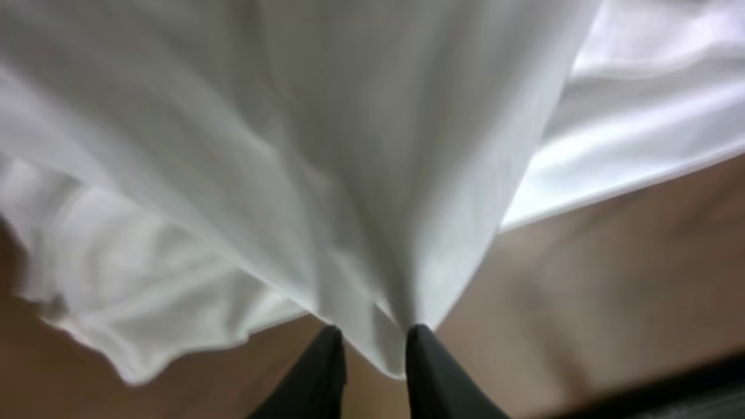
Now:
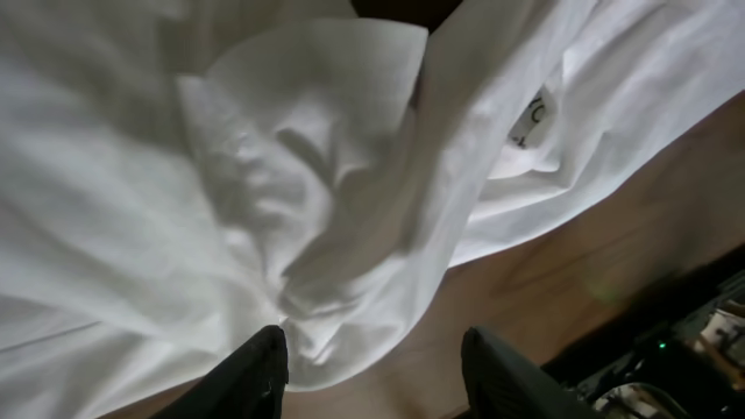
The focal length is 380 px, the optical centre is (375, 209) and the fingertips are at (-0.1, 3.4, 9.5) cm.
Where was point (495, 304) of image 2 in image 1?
[680, 245]
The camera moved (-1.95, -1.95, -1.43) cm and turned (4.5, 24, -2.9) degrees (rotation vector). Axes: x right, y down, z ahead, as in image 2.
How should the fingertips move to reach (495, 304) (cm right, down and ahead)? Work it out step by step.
Same point in image 1: (680, 245)
Lens distortion: small, but the point shifts too little to triangulate reliably
Estimated depth ~ 28.1 cm
Right of the camera = (x - centre x) * depth / focal length = (495 - 375) * 28.1 / 380 = 8.9 cm
Down from the camera = (y - centre y) * depth / focal length = (304 - 209) * 28.1 / 380 = 7.0 cm
Offset = (right, down, depth) - fingertips = (8.9, 7.0, 28.1) - (-0.1, 3.4, 9.5) = (9.0, 3.6, 18.6) cm
If I closed now, would that point be between the fingertips? no
